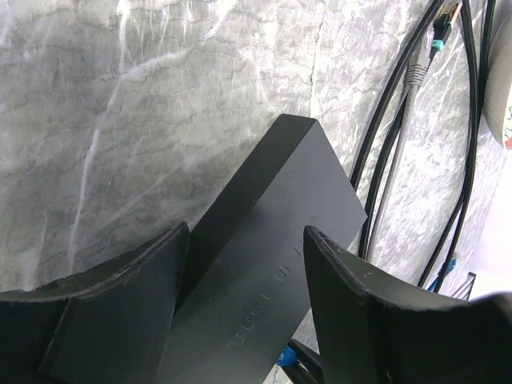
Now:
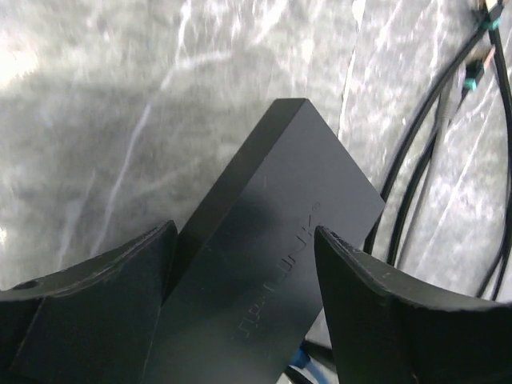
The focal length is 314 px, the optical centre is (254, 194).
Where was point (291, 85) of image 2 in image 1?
[256, 75]
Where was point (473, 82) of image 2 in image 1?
[440, 42]
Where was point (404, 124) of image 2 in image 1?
[374, 95]
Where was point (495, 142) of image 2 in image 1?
[459, 97]
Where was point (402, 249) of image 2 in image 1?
[374, 216]
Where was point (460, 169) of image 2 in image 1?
[427, 130]
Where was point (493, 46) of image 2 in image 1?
[460, 1]
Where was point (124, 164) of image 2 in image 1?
[80, 199]
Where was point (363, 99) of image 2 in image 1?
[333, 78]
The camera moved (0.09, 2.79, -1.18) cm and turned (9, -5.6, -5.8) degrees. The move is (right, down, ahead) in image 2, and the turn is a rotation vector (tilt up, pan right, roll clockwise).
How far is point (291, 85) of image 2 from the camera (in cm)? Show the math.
In image 1: (256, 75)
Lens distortion: small
Without the rotation = (256, 75) rotated by (-9, 5.6, 5.8) degrees = (295, 130)
Disparity in y = 130 - 85 = 45 px
Pixels from centre = 130 - 194 = -64 px
Depth = (focal length * move down - pixels from centre * move ahead) / disparity = (314 * 2.79 - (-64) * (-1.18)) / 45 = (876.06 - 75.52) / 45 = 800.54 / 45 = 17.8 cm
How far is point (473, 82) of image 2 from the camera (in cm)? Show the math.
In image 1: (440, 42)
Lens distortion: small
Without the rotation = (440, 42) rotated by (-9, 5.6, 5.8) degrees = (484, 112)
Disparity in y = 112 - 82 = 30 px
Pixels from centre = 112 - 194 = -82 px
Depth = (focal length * move down - pixels from centre * move ahead) / disparity = (314 * 2.79 - (-82) * (-1.18)) / 30 = (876.06 - 96.76) / 30 = 779.3 / 30 = 26.0 cm
